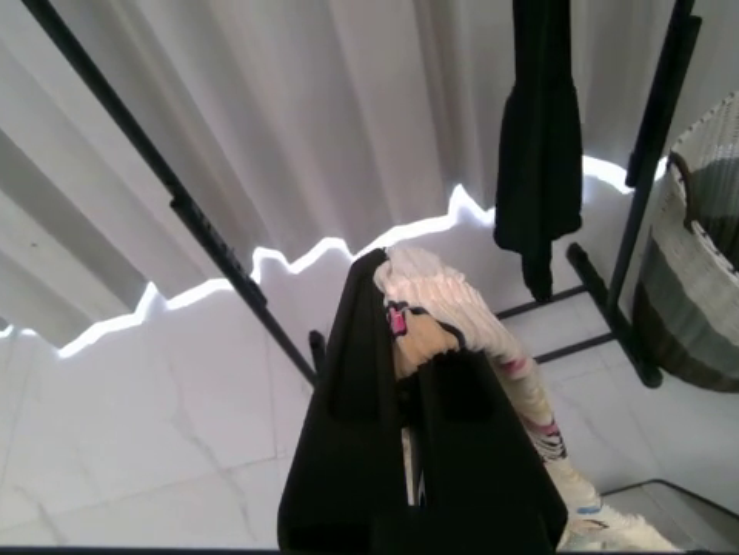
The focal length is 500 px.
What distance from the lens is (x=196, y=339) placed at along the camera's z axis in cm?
141.9

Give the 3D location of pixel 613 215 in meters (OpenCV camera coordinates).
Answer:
(0.666, -0.171, 1.387)

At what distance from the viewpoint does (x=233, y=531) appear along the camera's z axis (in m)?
1.11

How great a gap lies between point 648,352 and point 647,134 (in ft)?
1.82

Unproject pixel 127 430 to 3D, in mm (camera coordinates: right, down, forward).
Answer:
(-648, 410, 1302)

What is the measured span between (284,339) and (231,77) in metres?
0.57

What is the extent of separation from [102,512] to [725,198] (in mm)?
1621

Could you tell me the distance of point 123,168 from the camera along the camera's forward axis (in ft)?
3.75

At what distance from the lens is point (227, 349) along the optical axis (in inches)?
54.57

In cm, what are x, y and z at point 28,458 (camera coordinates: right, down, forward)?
(-93.1, 49.5, 131.1)

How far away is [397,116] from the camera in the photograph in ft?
3.94

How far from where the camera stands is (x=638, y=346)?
1.15 meters

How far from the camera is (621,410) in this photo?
111.1cm

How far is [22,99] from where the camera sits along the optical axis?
985 mm

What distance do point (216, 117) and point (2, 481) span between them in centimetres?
112.7

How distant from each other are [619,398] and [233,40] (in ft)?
3.67

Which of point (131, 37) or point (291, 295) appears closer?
point (131, 37)

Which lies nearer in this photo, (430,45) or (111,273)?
(430,45)

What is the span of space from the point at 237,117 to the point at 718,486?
4.141ft

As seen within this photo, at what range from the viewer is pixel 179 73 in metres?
1.02

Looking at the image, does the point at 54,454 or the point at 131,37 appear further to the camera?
the point at 54,454
